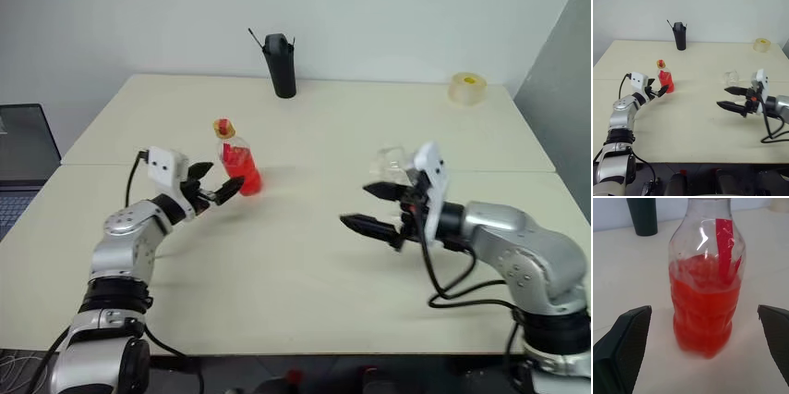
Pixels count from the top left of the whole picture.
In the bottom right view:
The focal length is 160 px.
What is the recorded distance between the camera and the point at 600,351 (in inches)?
2.32

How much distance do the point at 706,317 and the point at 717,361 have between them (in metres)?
0.068

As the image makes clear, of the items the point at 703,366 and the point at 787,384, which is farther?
the point at 703,366

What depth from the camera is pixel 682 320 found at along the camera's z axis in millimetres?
152

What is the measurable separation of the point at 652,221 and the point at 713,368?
40.9cm

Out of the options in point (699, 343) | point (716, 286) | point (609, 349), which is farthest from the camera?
point (699, 343)

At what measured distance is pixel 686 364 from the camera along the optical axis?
6.82 inches

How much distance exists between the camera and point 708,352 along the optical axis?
168 millimetres

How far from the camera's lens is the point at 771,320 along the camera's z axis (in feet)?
0.285

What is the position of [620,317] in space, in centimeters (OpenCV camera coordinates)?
(-3.3, 1.0, 7.6)

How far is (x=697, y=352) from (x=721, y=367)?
1.19 inches

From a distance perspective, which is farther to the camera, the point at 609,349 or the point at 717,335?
the point at 717,335

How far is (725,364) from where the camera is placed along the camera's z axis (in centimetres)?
16.9

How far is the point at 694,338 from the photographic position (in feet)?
0.517

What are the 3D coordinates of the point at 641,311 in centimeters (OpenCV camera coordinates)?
(-2.7, 0.9, 8.8)

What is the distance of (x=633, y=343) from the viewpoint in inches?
2.84

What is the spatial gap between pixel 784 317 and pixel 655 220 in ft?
1.480
